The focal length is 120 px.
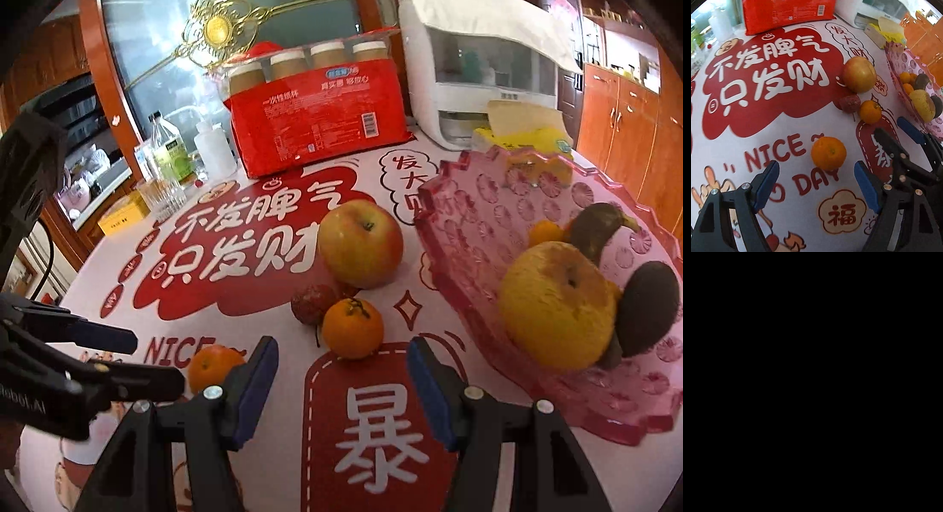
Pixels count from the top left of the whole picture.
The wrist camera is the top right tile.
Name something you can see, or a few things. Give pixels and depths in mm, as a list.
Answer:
- orange [828,153]: 139 mm

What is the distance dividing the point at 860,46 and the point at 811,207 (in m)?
0.39

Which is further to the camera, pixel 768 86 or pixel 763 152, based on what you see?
pixel 768 86

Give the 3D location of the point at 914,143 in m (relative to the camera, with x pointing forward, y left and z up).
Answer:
(0.212, -0.231, -0.037)

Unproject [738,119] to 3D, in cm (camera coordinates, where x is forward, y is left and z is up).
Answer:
(16.3, 12.8, 1.2)

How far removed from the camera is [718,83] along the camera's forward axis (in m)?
0.17

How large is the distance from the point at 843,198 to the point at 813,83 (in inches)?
7.76

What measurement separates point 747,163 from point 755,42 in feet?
0.92

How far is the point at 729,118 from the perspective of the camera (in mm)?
161

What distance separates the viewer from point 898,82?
0.502 ft

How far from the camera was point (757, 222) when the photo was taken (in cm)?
4.4

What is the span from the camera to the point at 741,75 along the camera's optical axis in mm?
185

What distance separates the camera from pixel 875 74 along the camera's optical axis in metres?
0.17

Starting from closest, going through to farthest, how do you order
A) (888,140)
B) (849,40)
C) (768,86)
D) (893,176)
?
(893,176)
(888,140)
(768,86)
(849,40)

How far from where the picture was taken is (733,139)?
6.05 inches

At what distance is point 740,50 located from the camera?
0.664 feet

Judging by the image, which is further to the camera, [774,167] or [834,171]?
[834,171]

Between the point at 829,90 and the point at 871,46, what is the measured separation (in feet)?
0.81
